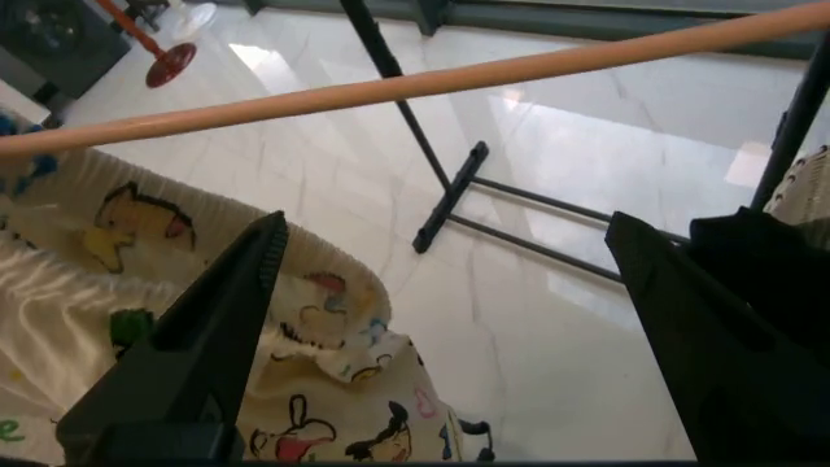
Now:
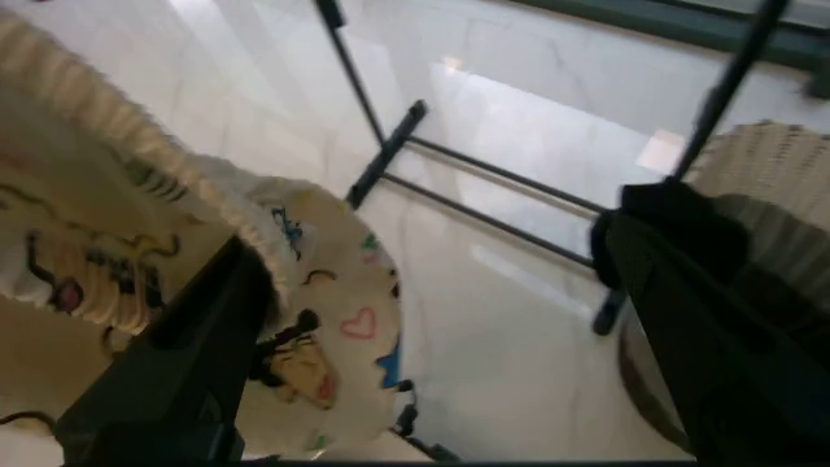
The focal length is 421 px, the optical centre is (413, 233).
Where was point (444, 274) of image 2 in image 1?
[516, 311]
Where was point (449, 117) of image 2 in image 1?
[512, 152]
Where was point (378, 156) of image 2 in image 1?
[443, 199]
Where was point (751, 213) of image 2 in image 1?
out of view
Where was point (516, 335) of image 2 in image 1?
[596, 374]
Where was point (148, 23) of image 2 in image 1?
[236, 93]
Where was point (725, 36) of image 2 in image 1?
[812, 43]
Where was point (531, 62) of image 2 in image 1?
[592, 93]
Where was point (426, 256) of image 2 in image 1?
[496, 293]
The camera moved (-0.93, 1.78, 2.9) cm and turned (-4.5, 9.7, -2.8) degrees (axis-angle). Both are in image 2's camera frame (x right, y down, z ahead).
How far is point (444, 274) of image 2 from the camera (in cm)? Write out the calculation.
In image 1: (516, 311)
Lens distortion: small
Corrected for the turn = (516, 311) rotated by (4.5, -9.7, 2.8) degrees = (439, 279)
Parallax in x = 439 − 444 = -5 px, too small to triangulate
Depth by eye ≈ 105.6 cm
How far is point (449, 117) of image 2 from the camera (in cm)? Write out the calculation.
In image 1: (512, 152)
Lens distortion: small
Corrected for the turn = (512, 152) rotated by (4.5, -9.7, 2.8) degrees = (445, 123)
Parallax in y = 123 − 117 = 6 px, too small to triangulate
Depth by eye ≈ 126.0 cm
